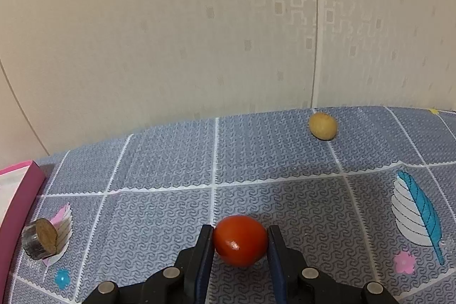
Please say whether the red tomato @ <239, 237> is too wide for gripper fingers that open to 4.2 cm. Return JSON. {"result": false}
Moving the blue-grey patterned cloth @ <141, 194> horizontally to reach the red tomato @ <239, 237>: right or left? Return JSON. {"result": "right"}
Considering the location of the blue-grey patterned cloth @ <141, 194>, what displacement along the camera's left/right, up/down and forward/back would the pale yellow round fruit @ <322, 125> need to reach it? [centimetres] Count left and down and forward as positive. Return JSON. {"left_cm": 16.4, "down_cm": 6.4, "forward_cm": -1.6}
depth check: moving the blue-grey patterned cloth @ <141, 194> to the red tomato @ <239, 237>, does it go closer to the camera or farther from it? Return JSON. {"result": "closer"}
